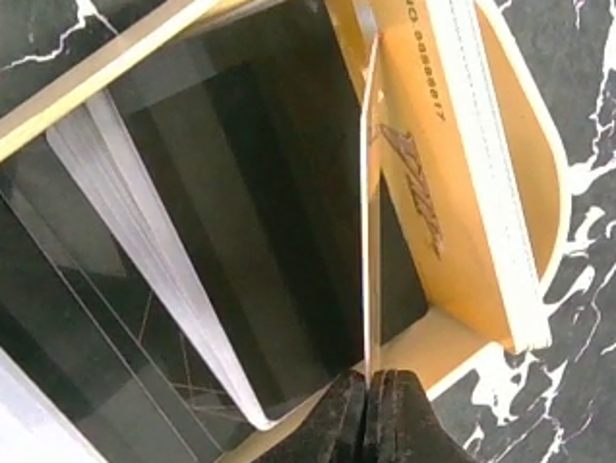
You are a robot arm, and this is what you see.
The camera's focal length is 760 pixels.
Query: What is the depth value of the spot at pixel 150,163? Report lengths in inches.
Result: 6.7 inches
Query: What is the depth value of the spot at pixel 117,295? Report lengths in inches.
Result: 6.8 inches
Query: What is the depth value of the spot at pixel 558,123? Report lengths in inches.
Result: 8.5 inches
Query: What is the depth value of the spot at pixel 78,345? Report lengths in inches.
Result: 6.8 inches
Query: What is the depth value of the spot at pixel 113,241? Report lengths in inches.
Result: 6.7 inches
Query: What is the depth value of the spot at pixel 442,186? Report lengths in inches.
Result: 6.5 inches
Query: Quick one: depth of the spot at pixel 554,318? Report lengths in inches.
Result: 9.3 inches
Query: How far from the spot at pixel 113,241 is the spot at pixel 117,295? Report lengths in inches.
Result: 0.5 inches
